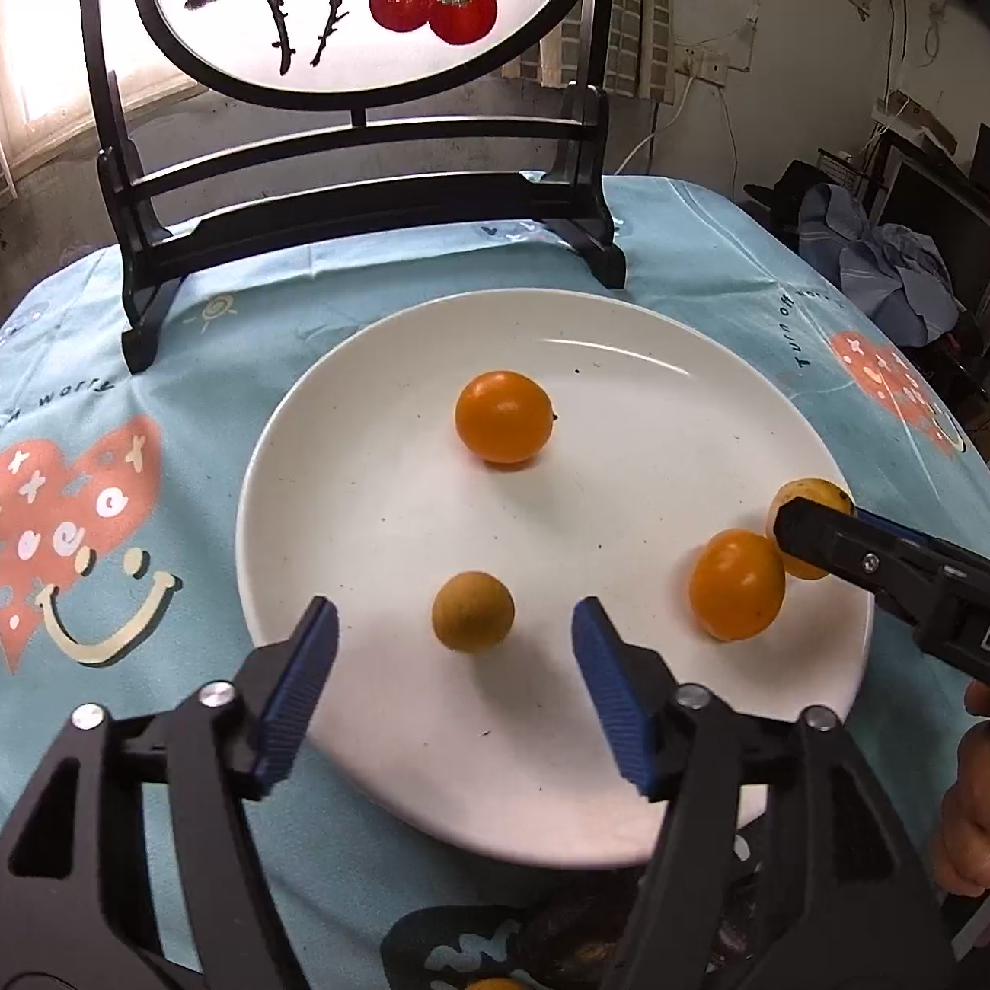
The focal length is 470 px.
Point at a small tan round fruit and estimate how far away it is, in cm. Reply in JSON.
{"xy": [472, 610], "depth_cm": 13.0}
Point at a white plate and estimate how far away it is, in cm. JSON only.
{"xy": [366, 503], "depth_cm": 18.5}
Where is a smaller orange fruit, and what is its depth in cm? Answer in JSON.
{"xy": [739, 582], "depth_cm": 13.2}
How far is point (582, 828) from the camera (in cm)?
9.8
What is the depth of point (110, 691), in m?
0.13
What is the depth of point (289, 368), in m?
0.23
